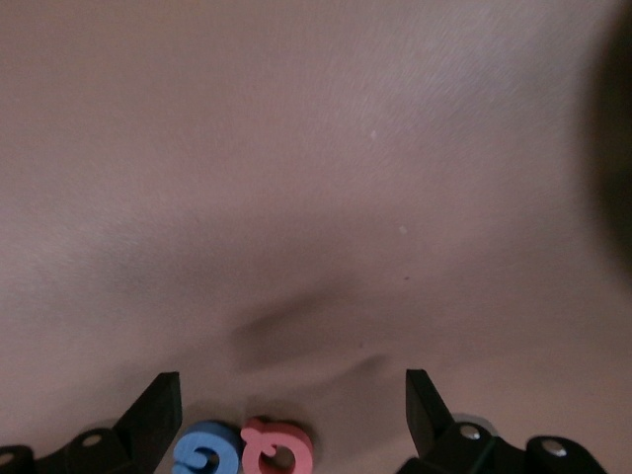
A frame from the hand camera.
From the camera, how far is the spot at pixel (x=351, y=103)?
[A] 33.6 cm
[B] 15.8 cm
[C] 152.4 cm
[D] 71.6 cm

B

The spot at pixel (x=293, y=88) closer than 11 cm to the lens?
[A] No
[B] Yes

A

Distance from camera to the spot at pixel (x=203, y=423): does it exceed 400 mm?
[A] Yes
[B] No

B

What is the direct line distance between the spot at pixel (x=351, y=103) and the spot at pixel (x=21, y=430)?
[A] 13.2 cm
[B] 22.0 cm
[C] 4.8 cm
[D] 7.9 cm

B

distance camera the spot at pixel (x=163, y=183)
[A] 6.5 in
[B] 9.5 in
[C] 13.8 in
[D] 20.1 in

A

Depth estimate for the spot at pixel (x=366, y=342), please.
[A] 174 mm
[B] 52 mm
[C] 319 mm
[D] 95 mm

A

